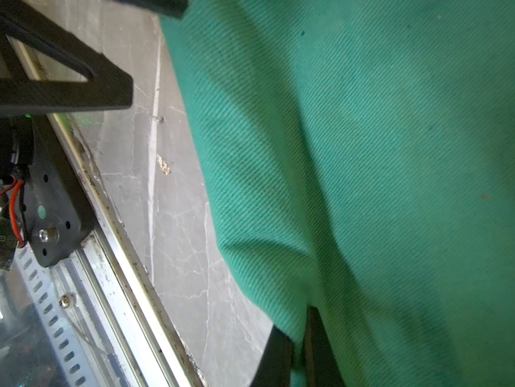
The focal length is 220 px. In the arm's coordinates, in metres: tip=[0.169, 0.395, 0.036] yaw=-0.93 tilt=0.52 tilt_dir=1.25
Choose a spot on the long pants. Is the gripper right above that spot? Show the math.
Long pants: at (413, 168)
Spot straight below the gripper: (306, 290)
Error right in the image ≈ 0.049 m
Error up in the image ≈ 0.061 m
Image right, in the arm's axes = (cos(yaw), sin(yaw)) = (cos(-0.93), sin(-0.93)) = (0.598, -0.802)
Image up, in the arm's axes = (-sin(yaw), cos(yaw)) = (0.802, 0.598)
Move = error right × image right + error up × image up = 0.049 × (0.598, -0.802) + 0.061 × (0.802, 0.598) = (0.078, -0.003) m
Goal = tip + move = (0.169, 0.395) + (0.078, -0.003) = (0.247, 0.392) m
Distance to move = √(0.078² + (-0.003)²) = 0.078 m
Lined up (within 0.02 m)? 0.078 ≥ 0.02, so no
